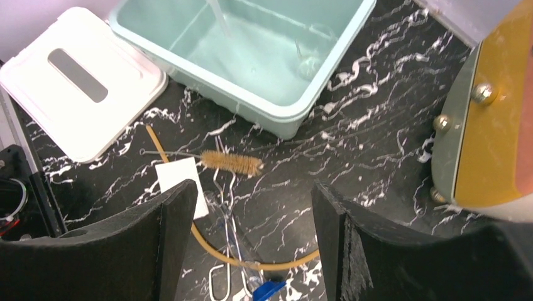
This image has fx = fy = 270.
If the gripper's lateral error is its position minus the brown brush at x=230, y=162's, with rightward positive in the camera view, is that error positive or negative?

Positive.

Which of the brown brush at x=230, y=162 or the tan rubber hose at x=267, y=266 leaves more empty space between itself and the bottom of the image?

The brown brush.

